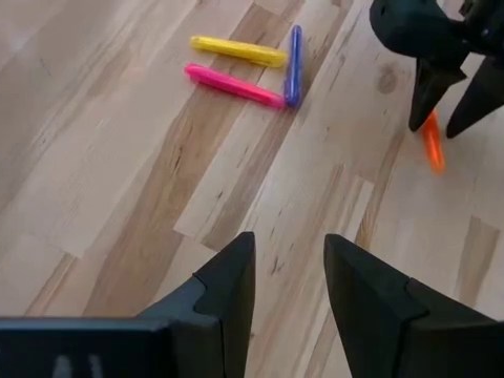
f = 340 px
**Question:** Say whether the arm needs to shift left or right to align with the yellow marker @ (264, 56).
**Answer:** left

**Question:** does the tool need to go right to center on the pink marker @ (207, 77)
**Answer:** no

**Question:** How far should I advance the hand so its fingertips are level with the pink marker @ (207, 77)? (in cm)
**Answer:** 20.6 cm

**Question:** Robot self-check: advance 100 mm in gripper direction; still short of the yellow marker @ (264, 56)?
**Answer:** yes

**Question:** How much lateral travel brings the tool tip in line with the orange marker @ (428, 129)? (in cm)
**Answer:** right by 14.3 cm

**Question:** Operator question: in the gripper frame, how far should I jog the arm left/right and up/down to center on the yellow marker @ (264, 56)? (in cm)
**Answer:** left by 1.2 cm, up by 6.6 cm

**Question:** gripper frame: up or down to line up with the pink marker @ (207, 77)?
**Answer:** up

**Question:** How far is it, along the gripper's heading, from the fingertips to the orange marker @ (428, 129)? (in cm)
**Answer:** 22.2 cm

